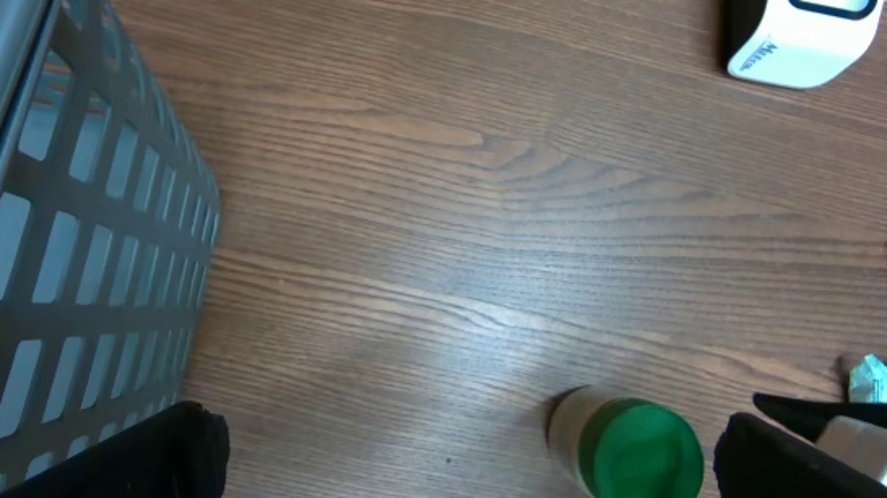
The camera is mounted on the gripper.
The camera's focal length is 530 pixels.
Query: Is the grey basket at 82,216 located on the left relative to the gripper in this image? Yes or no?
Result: Yes
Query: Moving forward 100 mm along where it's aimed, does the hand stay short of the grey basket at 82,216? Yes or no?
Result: No
